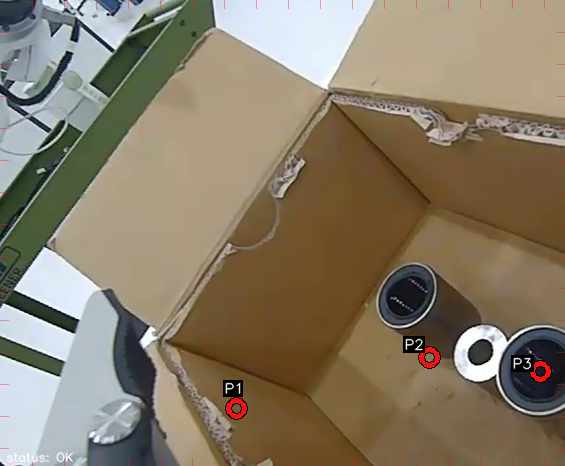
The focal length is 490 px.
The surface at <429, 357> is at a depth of 0.370 m.
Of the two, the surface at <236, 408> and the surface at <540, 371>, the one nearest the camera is the surface at <540, 371>.
